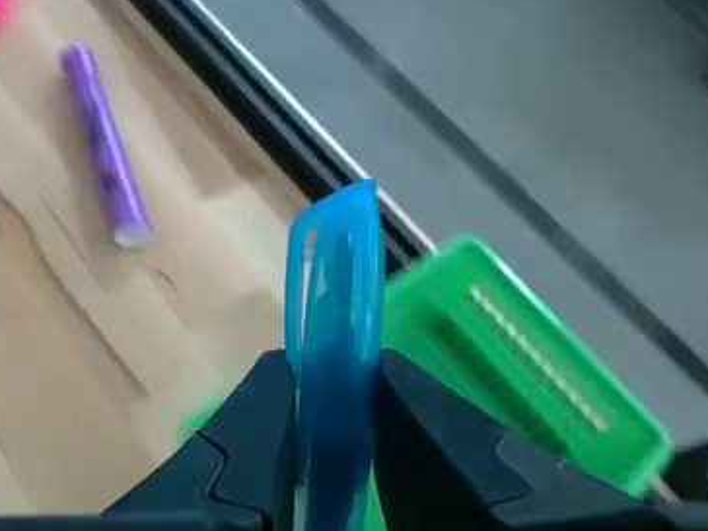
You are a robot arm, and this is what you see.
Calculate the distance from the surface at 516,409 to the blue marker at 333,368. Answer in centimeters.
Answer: approx. 21.1 centimeters
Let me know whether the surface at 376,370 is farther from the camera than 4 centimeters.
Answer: yes
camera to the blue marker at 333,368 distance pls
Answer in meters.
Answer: approx. 0.096 meters
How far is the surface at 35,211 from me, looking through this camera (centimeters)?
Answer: approx. 27.6 centimeters
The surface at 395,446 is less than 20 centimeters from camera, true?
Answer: yes
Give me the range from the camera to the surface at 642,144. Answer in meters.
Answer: approx. 1.977 meters
